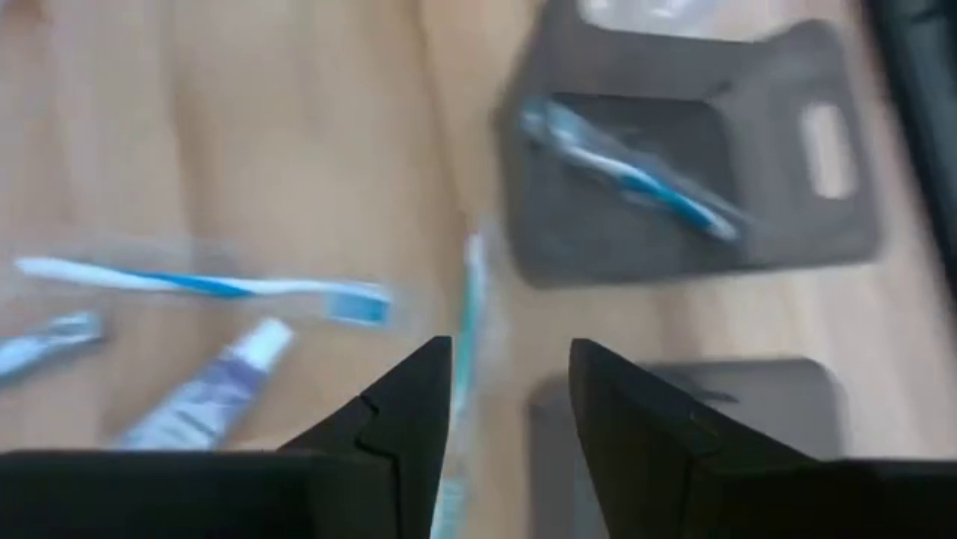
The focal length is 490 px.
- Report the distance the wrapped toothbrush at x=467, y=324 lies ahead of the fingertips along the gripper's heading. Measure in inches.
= 5.5
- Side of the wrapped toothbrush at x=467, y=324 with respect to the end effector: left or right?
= left
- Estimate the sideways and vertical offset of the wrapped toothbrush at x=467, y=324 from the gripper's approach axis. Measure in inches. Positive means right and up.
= -0.6, -2.4
